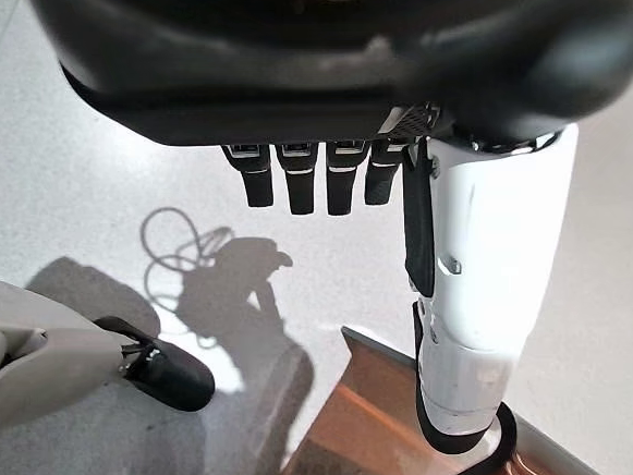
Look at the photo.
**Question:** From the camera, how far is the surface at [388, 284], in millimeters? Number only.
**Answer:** 613

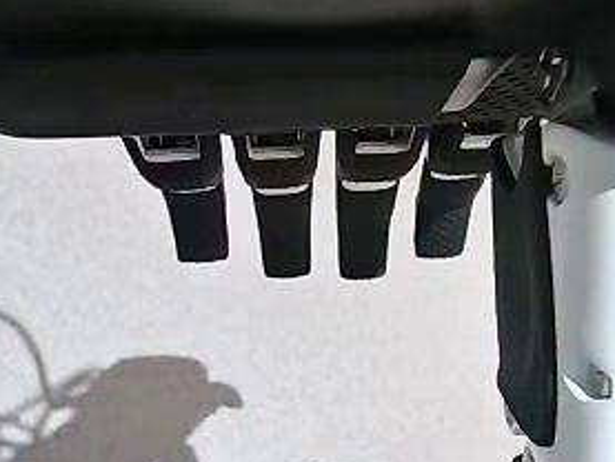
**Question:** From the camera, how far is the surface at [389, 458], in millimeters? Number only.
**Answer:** 621

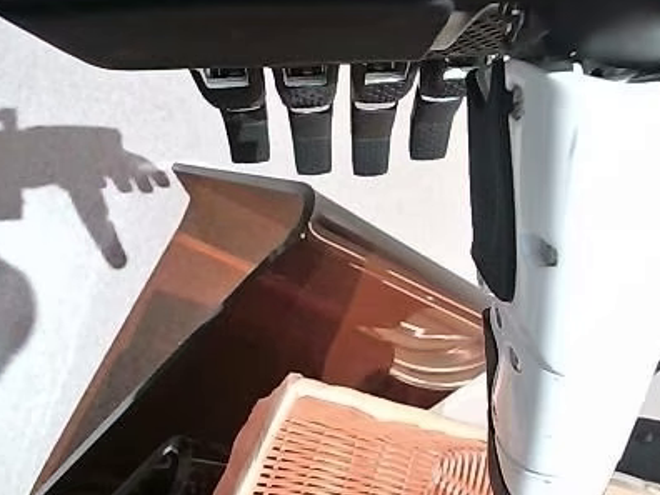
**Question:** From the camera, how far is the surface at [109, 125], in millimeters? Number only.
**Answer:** 607

